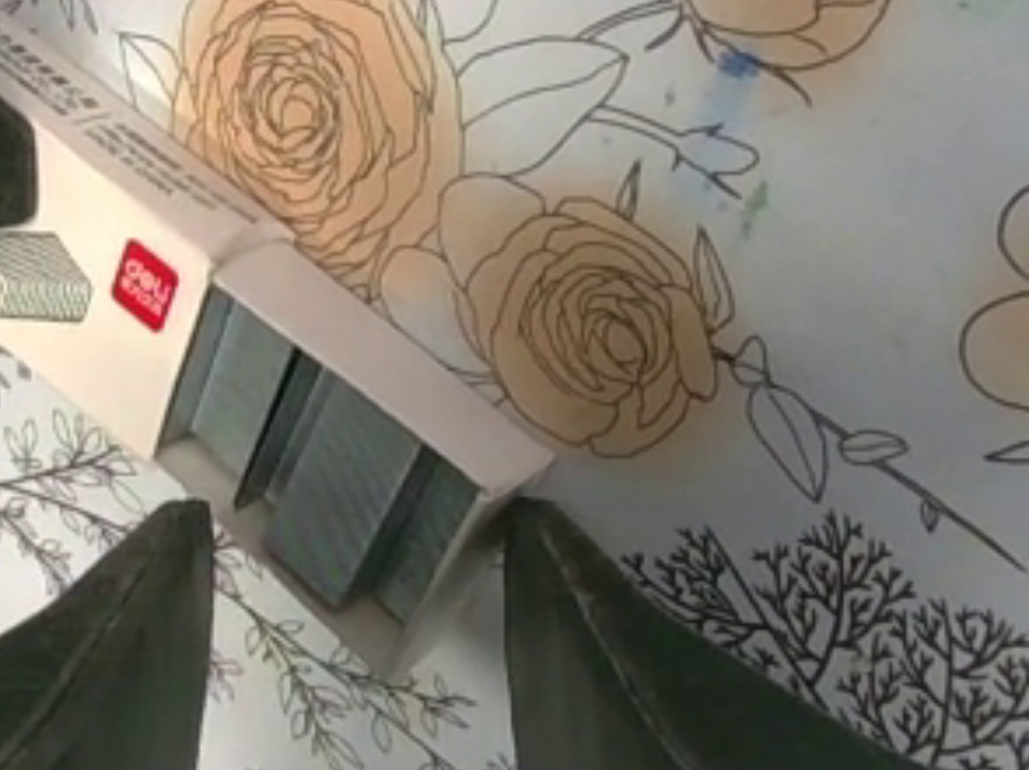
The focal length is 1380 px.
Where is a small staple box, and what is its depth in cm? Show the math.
Position in the image: (152, 292)
Edge pixels: (109, 428), (281, 225)
Span in the image = √((281 - 109)² + (428 - 225)²) = 266 px
Real span ≈ 3.2 cm
Depth = focal length × real span / span in the image = 1380 × 3.2 / 266 = 16.6 cm
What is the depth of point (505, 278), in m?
0.146
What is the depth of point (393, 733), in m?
0.174
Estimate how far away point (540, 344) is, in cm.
14.5
